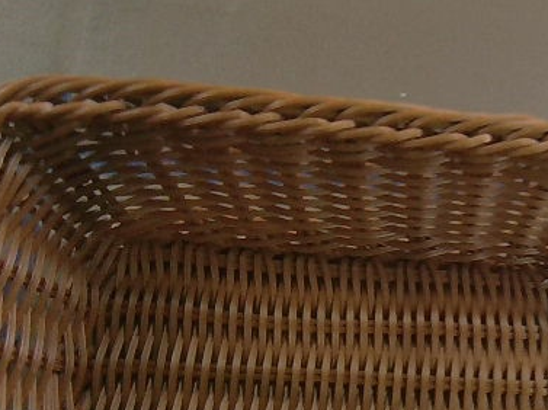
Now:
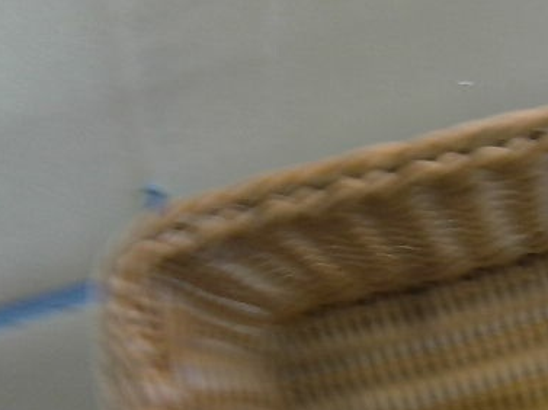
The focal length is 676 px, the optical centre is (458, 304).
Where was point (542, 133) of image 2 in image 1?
[440, 133]
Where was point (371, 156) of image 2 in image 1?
[274, 99]
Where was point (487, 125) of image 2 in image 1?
[389, 107]
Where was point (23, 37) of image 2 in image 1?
out of view
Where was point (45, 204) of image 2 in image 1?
out of view
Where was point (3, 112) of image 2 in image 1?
out of view
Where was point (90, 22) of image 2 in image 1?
out of view
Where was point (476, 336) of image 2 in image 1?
[325, 321]
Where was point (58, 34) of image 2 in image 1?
out of view
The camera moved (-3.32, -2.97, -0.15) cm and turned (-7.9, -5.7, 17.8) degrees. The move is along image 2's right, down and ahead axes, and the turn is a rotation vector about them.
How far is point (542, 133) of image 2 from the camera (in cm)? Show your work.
In image 1: (440, 133)
Lens distortion: small
Without the rotation = (440, 133) rotated by (7.9, 5.7, -17.8) degrees = (438, 35)
Disparity in x = 438 - 542 = -104 px
Pixels from centre = 438 - 458 = -20 px
Depth = (focal length · move right - pixels from centre · move ahead) / disparity = (676 · (-3.32) - (-20) · (-0.15)) / (-104) = (-2244.32 - 3) / (-104) = -2247.32 / (-104) = 21.6 cm
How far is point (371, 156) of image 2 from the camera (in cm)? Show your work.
In image 1: (274, 99)
Lens distortion: small
Without the rotation = (274, 99) rotated by (7.9, 5.7, -17.8) degrees = (268, 59)
Disparity in x = 268 - 371 = -103 px
Pixels from centre = 268 - 458 = -190 px
Depth = (focal length · move right - pixels from centre · move ahead) / disparity = (676 · (-3.32) - (-190) · (-0.15)) / (-103) = (-2244.32 - 28.5) / (-103) = -2272.82 / (-103) = 22.1 cm
